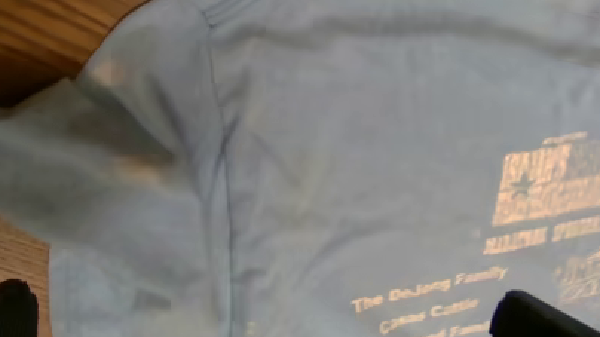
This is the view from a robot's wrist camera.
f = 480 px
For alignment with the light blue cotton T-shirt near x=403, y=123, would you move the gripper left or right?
With the gripper as reference, the light blue cotton T-shirt near x=403, y=123 sits to the right.

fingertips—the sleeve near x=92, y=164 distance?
The gap from the gripper tips to the sleeve near x=92, y=164 is around 6 inches.

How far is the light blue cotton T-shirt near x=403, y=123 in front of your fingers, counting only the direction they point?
The light blue cotton T-shirt near x=403, y=123 lies ahead of the gripper tips, along the gripper axis, by 7 inches.

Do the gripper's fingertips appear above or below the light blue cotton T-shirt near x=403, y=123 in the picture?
The gripper's fingertips appear below the light blue cotton T-shirt near x=403, y=123 in the picture.

